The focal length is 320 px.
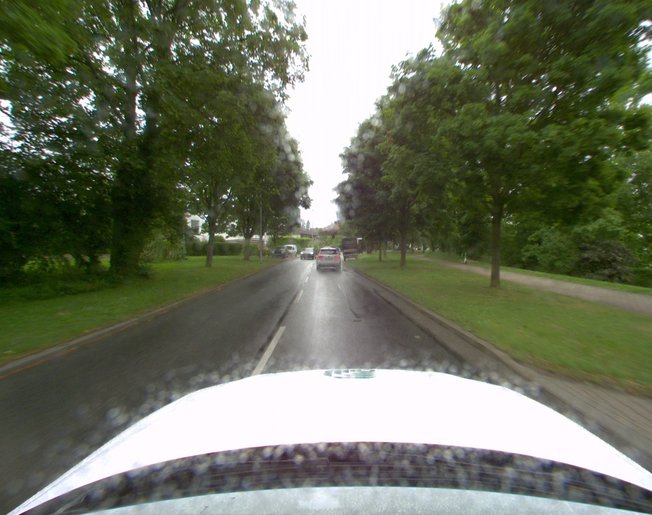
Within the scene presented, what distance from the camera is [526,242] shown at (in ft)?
98.5

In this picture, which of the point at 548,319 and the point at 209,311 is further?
the point at 209,311

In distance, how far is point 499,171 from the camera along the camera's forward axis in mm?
8639

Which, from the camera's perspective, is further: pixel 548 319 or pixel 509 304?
pixel 509 304

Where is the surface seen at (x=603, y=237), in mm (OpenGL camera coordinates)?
(20049, 1406, -21676)

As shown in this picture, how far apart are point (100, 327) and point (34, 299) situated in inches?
223

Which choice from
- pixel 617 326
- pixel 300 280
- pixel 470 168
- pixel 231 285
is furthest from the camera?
pixel 300 280

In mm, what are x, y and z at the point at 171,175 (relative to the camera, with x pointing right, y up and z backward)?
(-5059, 2679, -10719)

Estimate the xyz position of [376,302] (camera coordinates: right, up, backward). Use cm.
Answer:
(149, -127, -904)

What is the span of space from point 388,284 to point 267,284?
5.53 meters

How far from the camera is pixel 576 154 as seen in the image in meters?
7.19

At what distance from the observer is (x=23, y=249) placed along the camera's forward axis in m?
11.7

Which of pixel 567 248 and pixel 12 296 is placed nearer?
pixel 12 296

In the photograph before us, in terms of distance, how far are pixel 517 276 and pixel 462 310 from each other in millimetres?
12544

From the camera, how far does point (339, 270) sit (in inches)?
895

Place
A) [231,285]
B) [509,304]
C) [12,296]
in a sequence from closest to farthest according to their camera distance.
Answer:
[509,304]
[12,296]
[231,285]

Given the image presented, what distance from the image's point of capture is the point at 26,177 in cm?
1195

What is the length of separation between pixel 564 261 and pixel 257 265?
22.7 meters

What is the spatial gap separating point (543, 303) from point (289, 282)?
10.4 metres

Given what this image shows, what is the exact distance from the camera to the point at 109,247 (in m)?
15.6

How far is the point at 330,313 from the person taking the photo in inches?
304

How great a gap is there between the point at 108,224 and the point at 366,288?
12.4 meters

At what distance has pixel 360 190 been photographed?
19768mm
